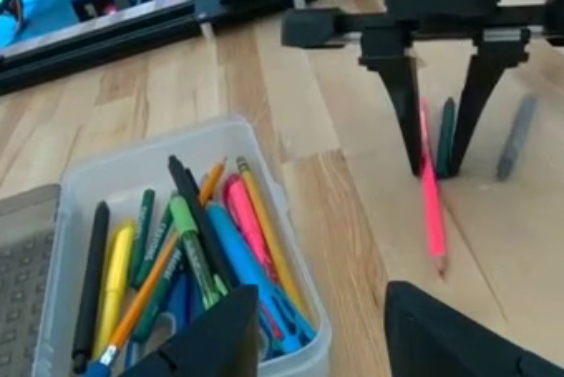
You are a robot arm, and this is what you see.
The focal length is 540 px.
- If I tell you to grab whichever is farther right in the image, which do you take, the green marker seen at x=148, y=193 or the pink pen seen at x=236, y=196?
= the pink pen
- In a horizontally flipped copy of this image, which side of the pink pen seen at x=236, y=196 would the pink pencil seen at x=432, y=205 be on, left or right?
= left
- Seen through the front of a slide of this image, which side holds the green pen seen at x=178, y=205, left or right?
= left
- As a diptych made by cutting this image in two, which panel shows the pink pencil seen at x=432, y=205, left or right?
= right
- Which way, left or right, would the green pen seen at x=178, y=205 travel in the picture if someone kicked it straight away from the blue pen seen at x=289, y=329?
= left
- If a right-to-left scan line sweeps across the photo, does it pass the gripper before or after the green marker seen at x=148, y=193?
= before
